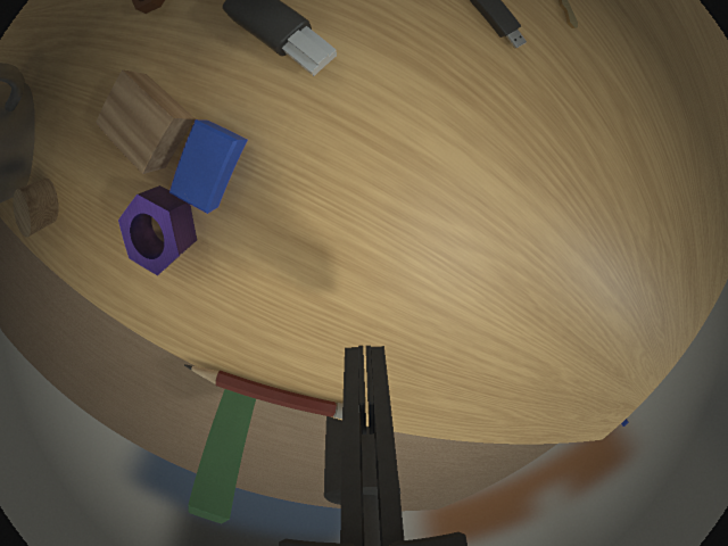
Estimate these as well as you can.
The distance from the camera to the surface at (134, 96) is six centimetres.
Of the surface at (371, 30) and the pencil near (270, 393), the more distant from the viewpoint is the pencil near (270, 393).
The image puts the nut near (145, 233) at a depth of nine centimetres.
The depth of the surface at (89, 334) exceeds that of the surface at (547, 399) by one hundred twelve centimetres.
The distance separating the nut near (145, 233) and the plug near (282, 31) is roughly ten centimetres.
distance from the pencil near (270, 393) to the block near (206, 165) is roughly thirteen centimetres
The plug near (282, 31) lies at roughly six centimetres from the camera.
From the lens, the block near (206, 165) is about eight centimetres away.
